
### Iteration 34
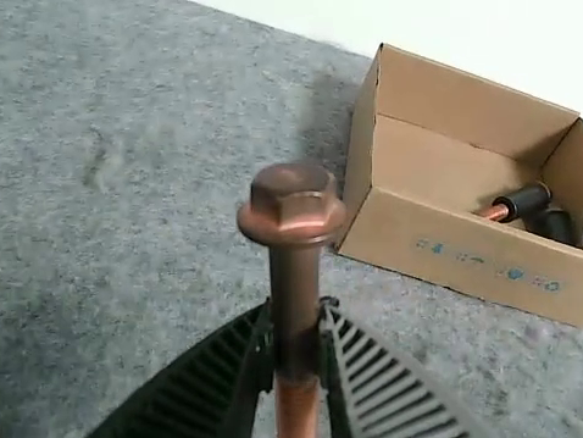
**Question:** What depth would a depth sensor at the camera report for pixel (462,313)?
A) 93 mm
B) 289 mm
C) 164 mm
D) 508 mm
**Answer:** B) 289 mm

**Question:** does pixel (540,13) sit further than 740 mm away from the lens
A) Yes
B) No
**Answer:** B) No


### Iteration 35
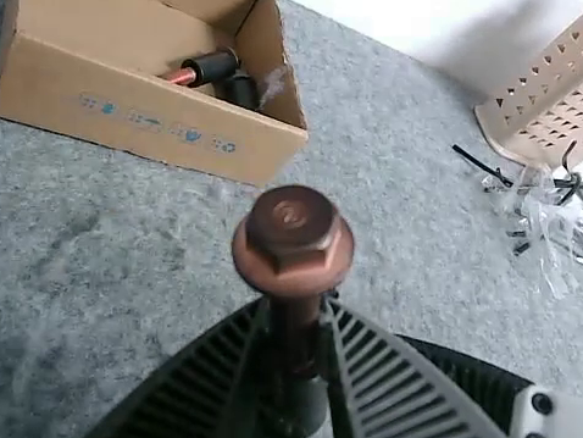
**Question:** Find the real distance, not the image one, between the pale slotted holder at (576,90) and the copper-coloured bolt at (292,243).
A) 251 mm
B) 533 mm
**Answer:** B) 533 mm

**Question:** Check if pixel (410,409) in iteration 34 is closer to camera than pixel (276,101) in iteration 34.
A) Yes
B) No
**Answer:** A) Yes

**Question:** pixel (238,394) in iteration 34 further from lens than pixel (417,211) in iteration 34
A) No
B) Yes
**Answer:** A) No

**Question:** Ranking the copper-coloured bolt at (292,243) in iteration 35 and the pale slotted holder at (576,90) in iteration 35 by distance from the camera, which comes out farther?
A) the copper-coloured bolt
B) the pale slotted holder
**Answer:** B) the pale slotted holder

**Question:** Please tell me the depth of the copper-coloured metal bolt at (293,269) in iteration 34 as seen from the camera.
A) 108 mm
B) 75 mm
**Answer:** A) 108 mm

